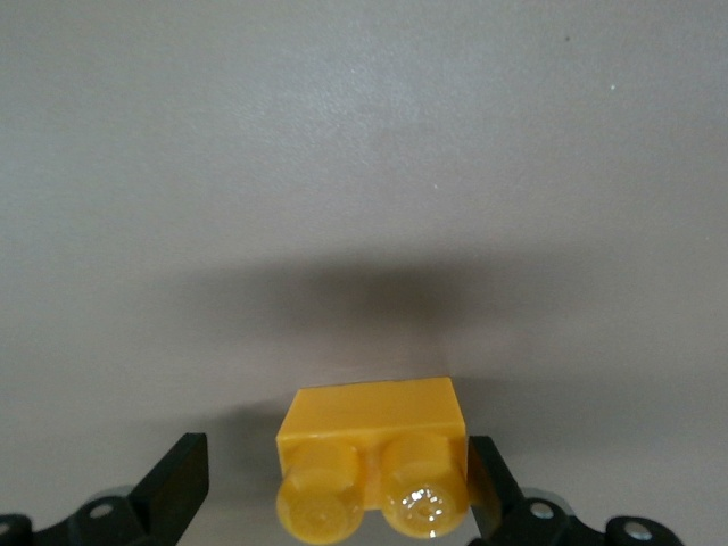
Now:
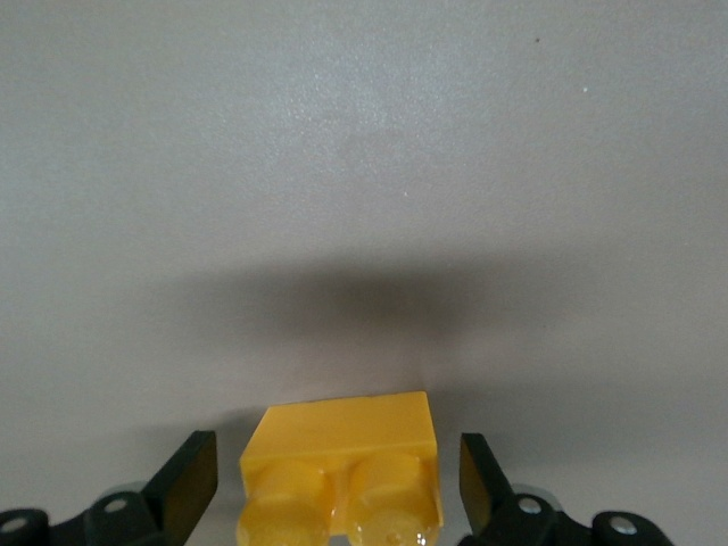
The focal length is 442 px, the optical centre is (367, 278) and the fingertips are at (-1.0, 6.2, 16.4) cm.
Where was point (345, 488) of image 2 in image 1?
[377, 464]
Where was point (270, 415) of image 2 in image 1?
[301, 396]
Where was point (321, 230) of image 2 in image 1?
[353, 220]
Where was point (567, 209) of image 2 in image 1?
[591, 203]
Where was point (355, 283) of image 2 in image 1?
[387, 272]
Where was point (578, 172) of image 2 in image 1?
[603, 167]
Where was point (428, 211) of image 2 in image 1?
[457, 203]
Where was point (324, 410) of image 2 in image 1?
[354, 392]
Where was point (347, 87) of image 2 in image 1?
[382, 82]
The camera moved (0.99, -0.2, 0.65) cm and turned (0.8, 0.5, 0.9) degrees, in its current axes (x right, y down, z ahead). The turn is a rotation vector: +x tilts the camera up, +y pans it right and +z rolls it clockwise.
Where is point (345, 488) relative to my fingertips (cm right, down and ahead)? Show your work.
Same point in image 1: (377, 464)
Lens distortion: small
With the camera's turn undone = (377, 464) rotated by (-0.8, -0.5, -0.9) degrees = (376, 471)
Parallax in x = 376 − 345 = 31 px
Pixels from centre = 376 − 367 = 9 px
Depth = (focal length × move right − pixels from centre × move ahead) ÷ parallax = (442 × 0.99 − 9 × 0.65) ÷ 31 = (437.58 − 5.85) ÷ 31 = 431.73 ÷ 31 = 13.9 cm
Right of the camera = (x − centre x) × depth ÷ focal length = (345 − 367) × 13.9 ÷ 442 = -0.7 cm
Down from the camera = (y − centre y) × depth ÷ focal length = (488 − 278) × 13.9 ÷ 442 = 6.6 cm
Offset = (right, down, depth) − fingertips = (-0.7, 6.6, 13.9) − (-1.0, 6.2, 16.4) = (0.3, 0.4, -2.5) cm
Between the fingers? maybe
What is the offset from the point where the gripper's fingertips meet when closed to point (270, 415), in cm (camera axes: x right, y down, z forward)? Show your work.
Same point in image 1: (301, 396)
Lens distortion: small
With the camera's turn undone = (301, 396) rotated by (-0.8, -0.5, -0.9) degrees = (299, 404)
Parallax in x = 299 − 270 = 29 px
Pixels from centre = 299 − 367 = -68 px
Depth = (focal length × move right − pixels from centre × move ahead) ÷ parallax = (442 × 0.99 − (-68) × 0.65) ÷ 29 = (437.58 − (-44.2)) ÷ 29 = 481.78 ÷ 29 = 16.6 cm
Right of the camera = (x − centre x) × depth ÷ focal length = (270 − 367) × 16.6 ÷ 442 = -3.6 cm
Down from the camera = (y − centre y) × depth ÷ focal length = (415 − 278) × 16.6 ÷ 442 = 5.1 cm
Offset = (right, down, depth) − fingertips = (-3.6, 5.1, 16.6) − (-1.0, 6.2, 16.4) = (-2.6, -1.1, 0.2) cm
Between the fingers? maybe
